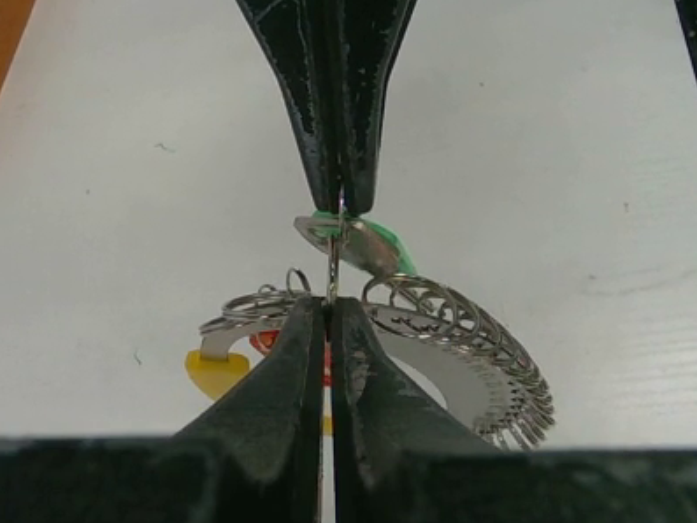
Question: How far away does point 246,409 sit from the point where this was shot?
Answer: 8.7 cm

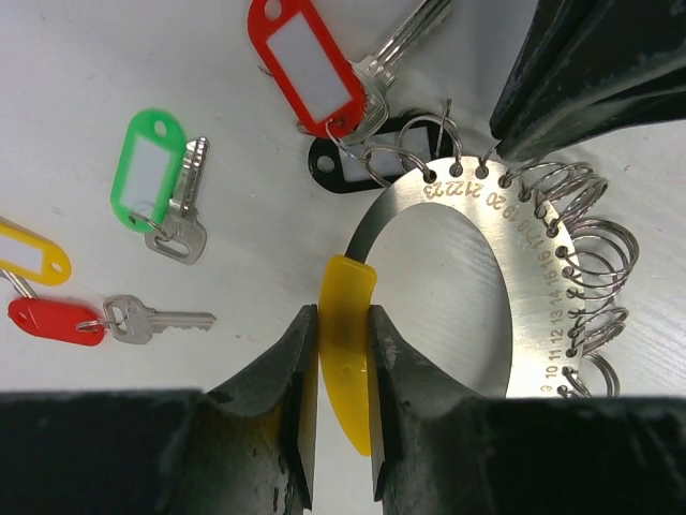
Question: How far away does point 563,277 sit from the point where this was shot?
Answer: 14.2 cm

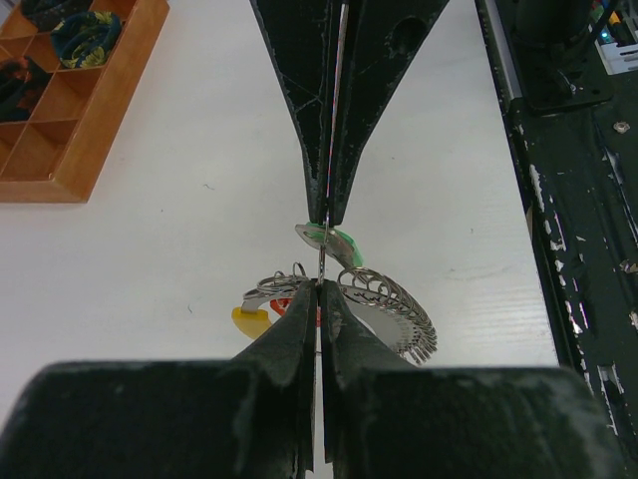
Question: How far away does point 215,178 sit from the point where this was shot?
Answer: 42.7 cm

